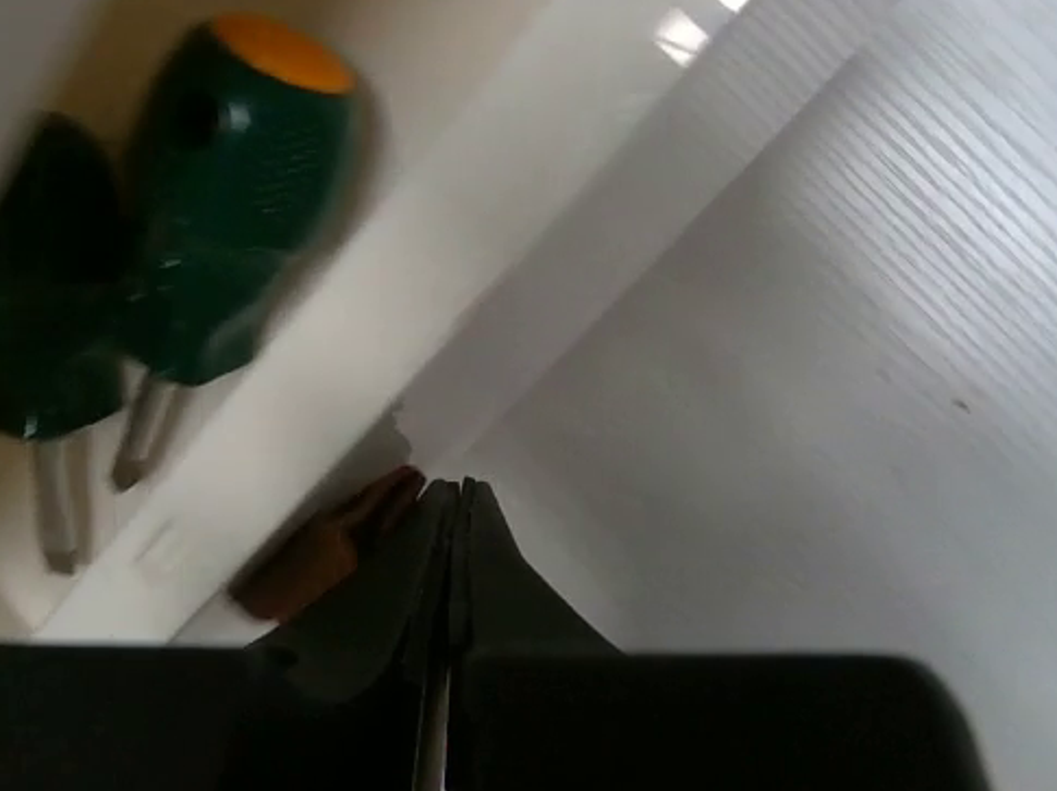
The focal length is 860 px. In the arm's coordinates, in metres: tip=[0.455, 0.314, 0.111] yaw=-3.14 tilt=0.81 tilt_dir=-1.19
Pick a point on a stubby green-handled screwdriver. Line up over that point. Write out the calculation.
Stubby green-handled screwdriver: at (33, 290)
Going straight down, the gripper lands at: (595, 417)
Error right in the picture: about -0.085 m
Error up in the picture: about 0.035 m
Picture right, in the arm's axes = (cos(yaw), sin(yaw)) = (cos(-3.14), sin(-3.14)) = (-1.000, -0.002)
Picture up, in the arm's axes = (-sin(yaw), cos(yaw)) = (0.002, -1.000)
Move = error right * picture right + error up * picture up = -0.085 * (-1.000, -0.002) + 0.035 * (0.002, -1.000) = (0.085, -0.035) m
Target = tip + move = (0.455, 0.314) + (0.085, -0.035) = (0.540, 0.279) m
Length of the move = sqrt(0.085^2 + (-0.035)^2) = 0.092 m
Lined up already (within 0.02 m)? 0.092 >= 0.02, so no
